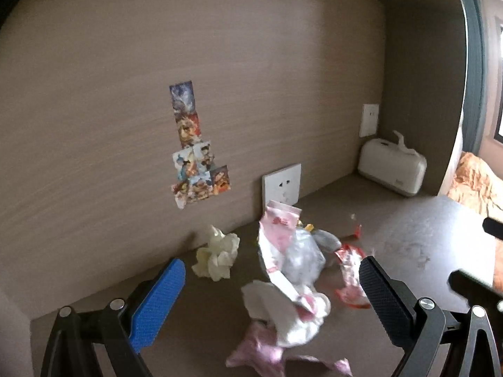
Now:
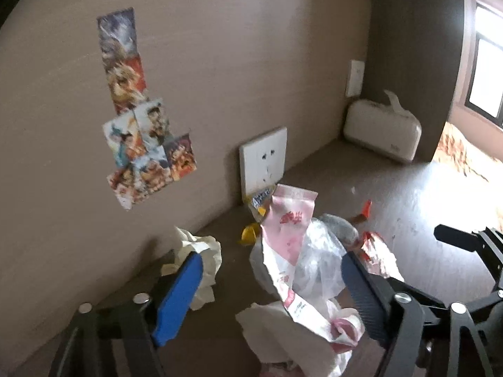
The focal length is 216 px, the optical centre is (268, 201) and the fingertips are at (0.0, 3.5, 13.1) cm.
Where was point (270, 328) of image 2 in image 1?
[262, 297]
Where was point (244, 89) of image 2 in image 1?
[267, 136]
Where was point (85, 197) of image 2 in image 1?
[155, 196]
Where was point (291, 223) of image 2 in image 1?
[280, 225]
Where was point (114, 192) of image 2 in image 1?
[174, 196]
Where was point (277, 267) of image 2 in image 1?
[270, 252]
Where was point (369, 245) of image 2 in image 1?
[345, 254]
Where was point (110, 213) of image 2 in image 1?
[169, 209]
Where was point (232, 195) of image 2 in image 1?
[255, 211]
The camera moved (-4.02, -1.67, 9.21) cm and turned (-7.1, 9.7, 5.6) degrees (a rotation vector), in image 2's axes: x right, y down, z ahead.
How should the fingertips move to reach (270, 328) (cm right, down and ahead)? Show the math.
In image 1: (262, 297)
Lens distortion: too large to triangulate
Depth ≈ 13.9 cm
Right of the camera ≈ 0.1 cm
Down from the camera ≈ 9.3 cm
From the fingertips = (right, down, depth) - fingertips = (0.1, 9.3, 13.9) - (0.0, 3.5, 13.1) = (0.1, 5.8, 0.8) cm
Between the fingers? no
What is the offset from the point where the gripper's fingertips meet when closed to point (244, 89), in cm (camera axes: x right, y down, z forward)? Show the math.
In image 1: (267, 136)
Lens distortion: too large to triangulate
Depth ≈ 20.2 cm
Right of the camera ≈ -2.6 cm
Down from the camera ≈ -11.7 cm
From the fingertips = (right, down, depth) - fingertips = (-2.6, -11.7, 20.2) - (0.0, 3.5, 13.1) = (-2.6, -15.2, 7.1) cm
Between the fingers? no
